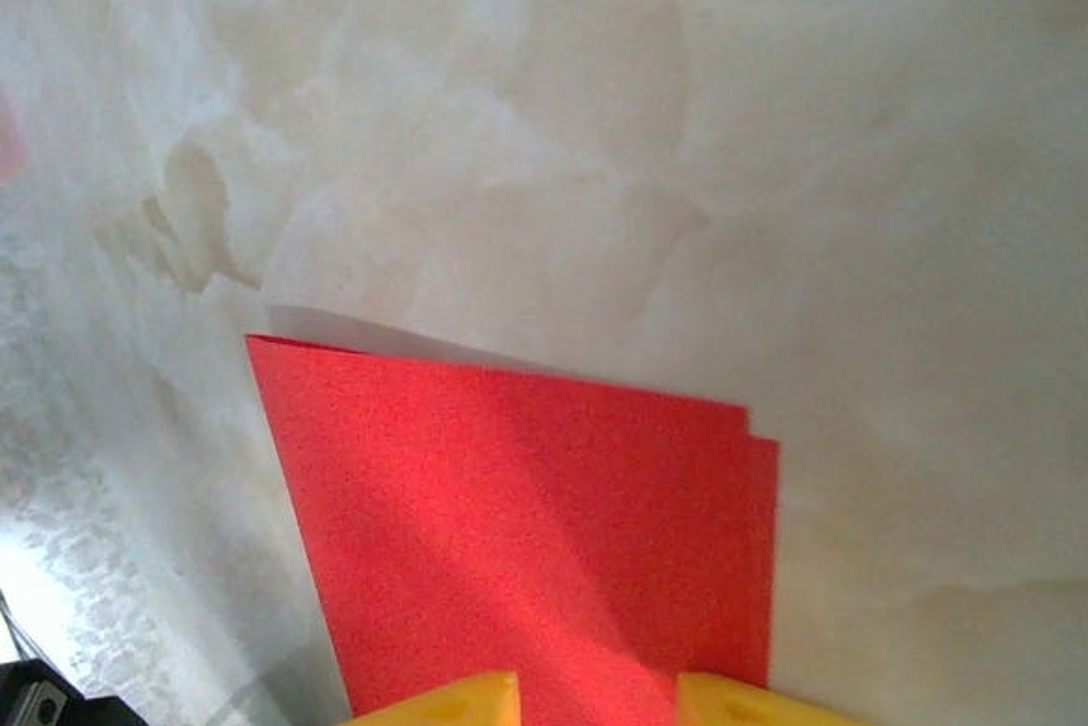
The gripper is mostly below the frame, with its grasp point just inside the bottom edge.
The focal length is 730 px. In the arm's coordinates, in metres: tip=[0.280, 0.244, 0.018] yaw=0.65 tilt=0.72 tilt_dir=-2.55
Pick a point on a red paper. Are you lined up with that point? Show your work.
Red paper: at (564, 531)
Spot straight below the gripper: (636, 678)
Error right in the picture ≈ -0.012 m
Error up in the picture ≈ 0.019 m
Picture right, in the arm's axes = (cos(yaw), sin(yaw)) = (cos(0.65), sin(0.65)) = (0.796, 0.605)
Picture up, in the arm's axes = (-sin(yaw), cos(yaw)) = (-0.605, 0.796)
Move = error right × picture right + error up × picture up = -0.012 × (0.796, 0.605) + 0.019 × (-0.605, 0.796) = (-0.021, 0.008) m
New position = tip + move = (0.280, 0.244) + (-0.021, 0.008) = (0.259, 0.252) m
Length of the move = √((-0.021)² + 0.008²) = 0.022 m
Lined up (within 0.02 m)? 0.022 ≥ 0.02, so no
